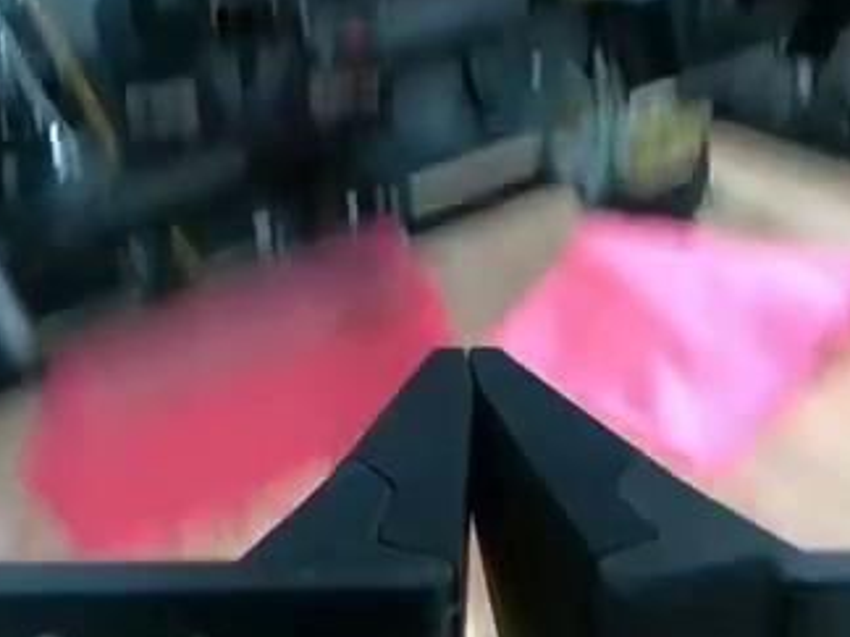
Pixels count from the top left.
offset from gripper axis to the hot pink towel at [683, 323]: Right 14.5 centimeters / down 14.6 centimeters.
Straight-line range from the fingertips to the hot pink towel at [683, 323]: 37.6 centimeters.
